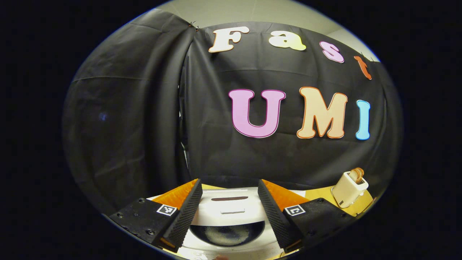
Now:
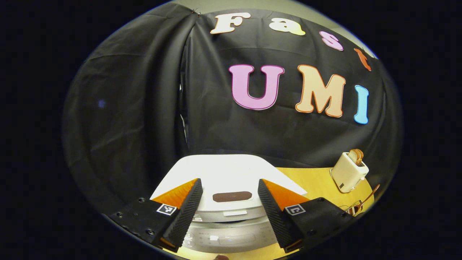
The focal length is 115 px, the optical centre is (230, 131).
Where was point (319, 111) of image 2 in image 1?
[320, 135]
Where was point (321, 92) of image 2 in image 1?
[322, 115]
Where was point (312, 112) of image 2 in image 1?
[314, 137]
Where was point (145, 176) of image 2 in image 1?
hidden
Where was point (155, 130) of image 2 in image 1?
[156, 156]
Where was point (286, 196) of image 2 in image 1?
on the gripper
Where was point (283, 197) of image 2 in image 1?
on the gripper
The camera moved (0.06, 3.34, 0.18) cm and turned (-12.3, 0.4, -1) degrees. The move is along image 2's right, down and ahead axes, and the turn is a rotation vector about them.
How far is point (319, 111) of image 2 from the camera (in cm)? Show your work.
In image 1: (320, 135)
Lens distortion: too large to triangulate
Depth by eye ≈ 43.2 cm
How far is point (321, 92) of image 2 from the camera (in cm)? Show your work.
In image 1: (322, 115)
Lens distortion: too large to triangulate
Depth by eye ≈ 38.4 cm
